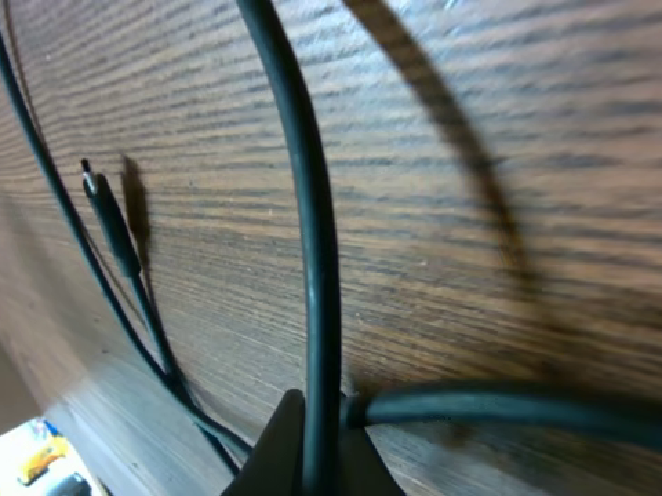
The 3D distance between point <301, 397> and point <214, 473> comes to 5.5 inches.
Of the two, point <254, 120> and point <214, 473>, the farther is point <214, 473>.
Point <408, 168> appears at a camera distance of 2.5 inches.
The camera sees point <62, 167> at a depth of 6.1 inches.
Point <254, 120> and point <488, 59> sit about 1.7 inches from each other.
From where the picture was taken, point <488, 59> is about 2.0 inches away.
